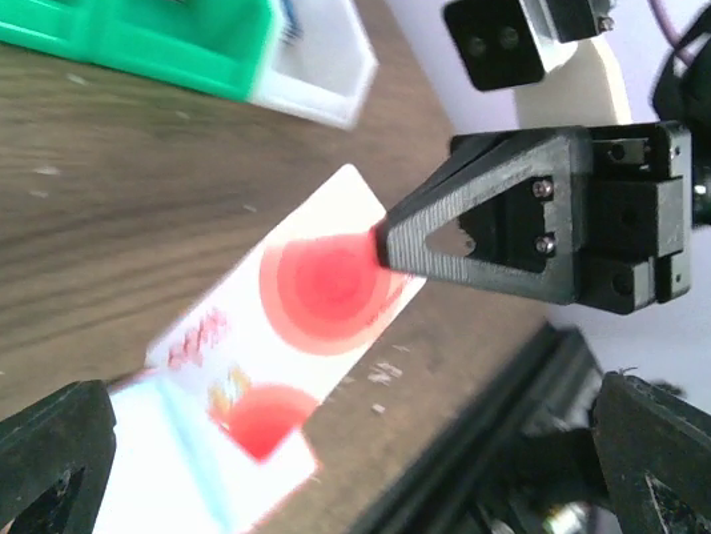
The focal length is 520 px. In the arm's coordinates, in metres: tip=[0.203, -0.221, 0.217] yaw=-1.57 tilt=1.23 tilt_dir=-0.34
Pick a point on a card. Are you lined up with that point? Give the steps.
Card: pixel (282, 328)
Where the gripper would land if lowered straight down: (12, 530)
Offset right in the image ~ 0.020 m
Offset up in the image ~ 0.041 m
Image right, in the arm's axes = (cos(yaw), sin(yaw)) = (cos(-1.57), sin(-1.57)) = (0.001, -1.000)
Image up, in the arm's axes = (-sin(yaw), cos(yaw)) = (1.000, 0.001)
Move = offset right * image right + offset up * image up = 0.020 * (0.001, -1.000) + 0.041 * (1.000, 0.001) = (0.041, -0.020) m
New position = tip + move = (0.203, -0.221) + (0.041, -0.020) = (0.244, -0.241) m
Distance to move = sqrt(0.041**2 + (-0.020)**2) = 0.046 m
Lined up (within 0.02 m)? 0.046 >= 0.02, so no
